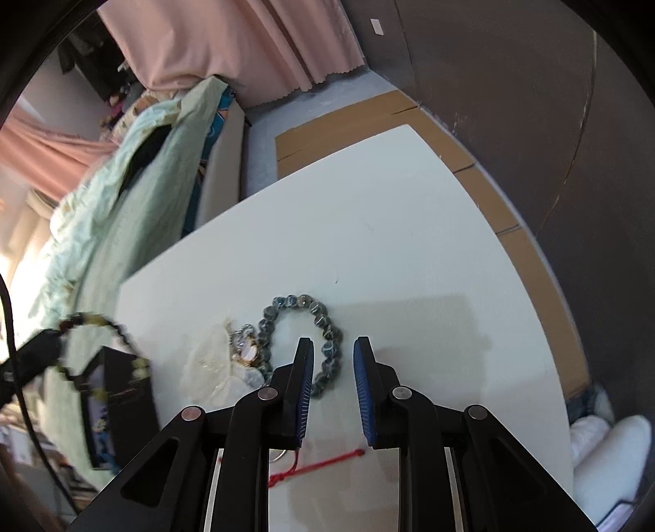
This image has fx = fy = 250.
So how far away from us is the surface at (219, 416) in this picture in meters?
0.066
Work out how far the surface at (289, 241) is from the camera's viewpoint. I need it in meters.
0.186
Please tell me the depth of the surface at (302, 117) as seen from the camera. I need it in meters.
1.120
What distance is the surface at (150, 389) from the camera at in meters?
0.186
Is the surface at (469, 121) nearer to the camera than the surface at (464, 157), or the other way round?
surface at (469, 121)
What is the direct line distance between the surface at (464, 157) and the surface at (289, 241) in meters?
0.766
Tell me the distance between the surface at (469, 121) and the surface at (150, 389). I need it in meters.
0.922
